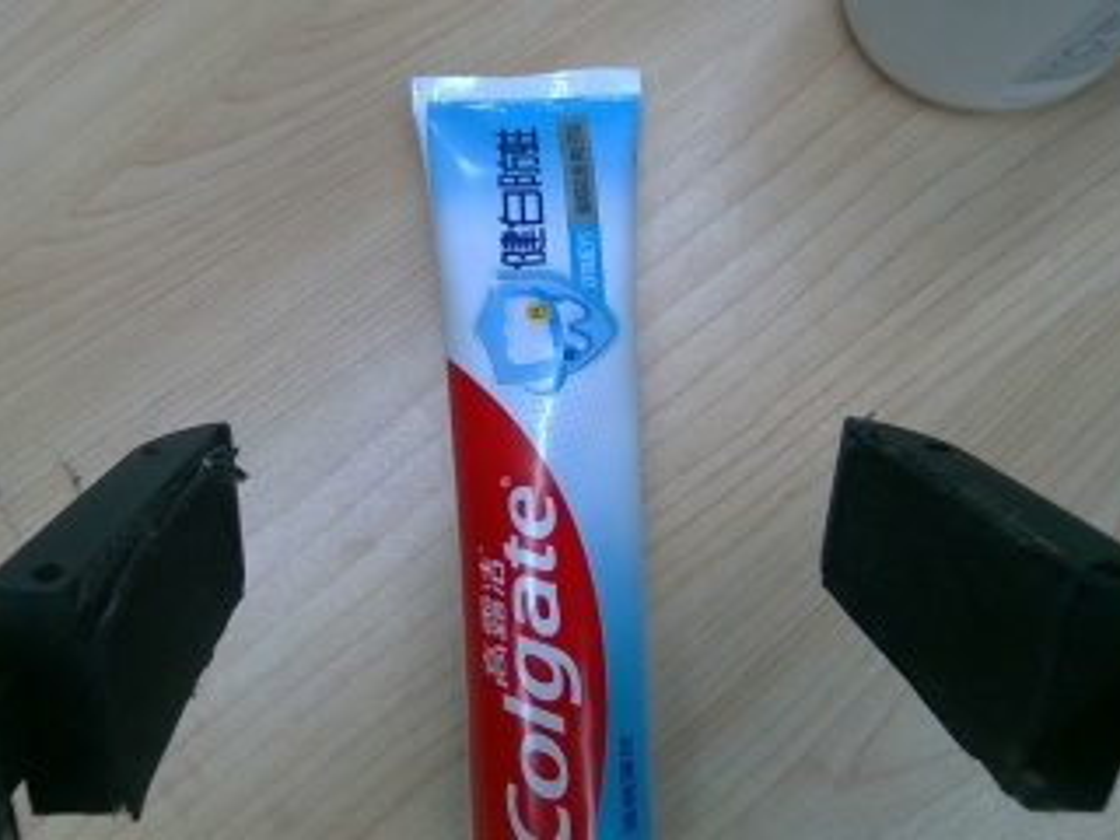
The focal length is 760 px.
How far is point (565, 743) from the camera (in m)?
0.15
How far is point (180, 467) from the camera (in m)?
0.08
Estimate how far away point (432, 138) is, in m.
0.19
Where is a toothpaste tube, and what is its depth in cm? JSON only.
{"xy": [530, 138], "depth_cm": 18.7}
